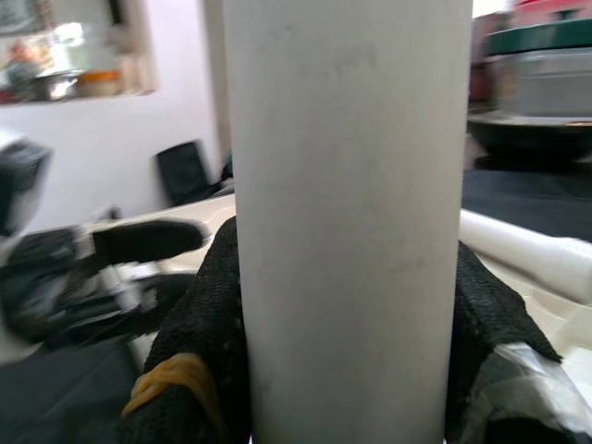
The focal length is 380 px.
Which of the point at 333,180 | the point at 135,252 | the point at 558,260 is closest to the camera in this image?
the point at 333,180

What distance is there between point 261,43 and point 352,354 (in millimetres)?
47

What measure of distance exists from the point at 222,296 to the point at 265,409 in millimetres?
19

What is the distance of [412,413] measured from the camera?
0.188 feet

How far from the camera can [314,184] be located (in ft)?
0.171

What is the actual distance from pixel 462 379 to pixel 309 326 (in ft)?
0.090

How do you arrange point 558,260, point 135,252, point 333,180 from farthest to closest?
point 558,260 → point 135,252 → point 333,180

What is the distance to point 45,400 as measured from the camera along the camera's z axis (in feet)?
0.953

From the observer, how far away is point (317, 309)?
5.3 centimetres

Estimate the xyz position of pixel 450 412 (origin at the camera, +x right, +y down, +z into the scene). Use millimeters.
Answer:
(26, 33, 62)

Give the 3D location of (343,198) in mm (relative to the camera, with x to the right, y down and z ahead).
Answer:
(6, -2, 52)

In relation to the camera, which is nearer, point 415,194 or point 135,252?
point 415,194

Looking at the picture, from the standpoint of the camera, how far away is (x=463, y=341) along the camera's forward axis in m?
0.060

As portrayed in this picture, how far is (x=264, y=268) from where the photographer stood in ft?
0.184

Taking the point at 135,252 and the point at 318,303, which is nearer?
the point at 318,303

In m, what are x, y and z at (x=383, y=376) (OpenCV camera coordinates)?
(0.013, 0.024, 0.055)

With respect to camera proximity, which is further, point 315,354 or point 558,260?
point 558,260

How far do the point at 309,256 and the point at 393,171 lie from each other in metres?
0.017

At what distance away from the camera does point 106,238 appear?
23.0 cm

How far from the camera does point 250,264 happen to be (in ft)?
0.190

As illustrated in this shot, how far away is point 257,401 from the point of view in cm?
6.1

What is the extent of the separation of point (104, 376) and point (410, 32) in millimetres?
351

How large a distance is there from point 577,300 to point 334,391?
1.189 feet
